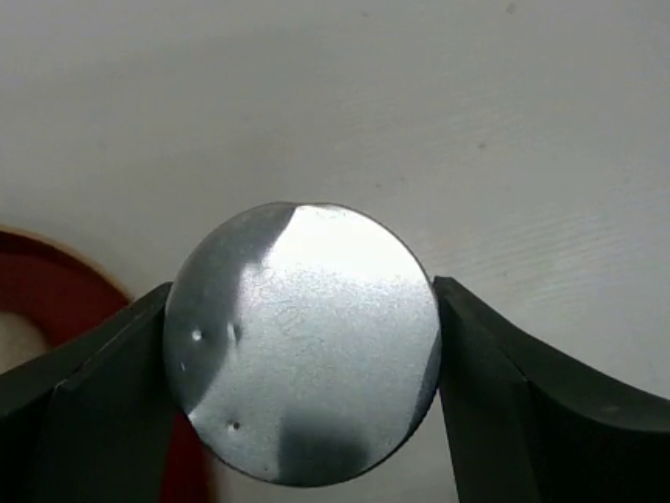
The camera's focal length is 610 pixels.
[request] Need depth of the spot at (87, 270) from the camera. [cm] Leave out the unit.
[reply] 31.6
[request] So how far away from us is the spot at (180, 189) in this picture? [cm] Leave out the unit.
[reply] 34.5
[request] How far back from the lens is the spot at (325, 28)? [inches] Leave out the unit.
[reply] 14.2
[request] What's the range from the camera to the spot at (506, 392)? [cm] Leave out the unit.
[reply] 8.8
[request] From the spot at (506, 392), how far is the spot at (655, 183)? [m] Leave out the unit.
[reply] 0.282
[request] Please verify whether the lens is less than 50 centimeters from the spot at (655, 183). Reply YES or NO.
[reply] YES.
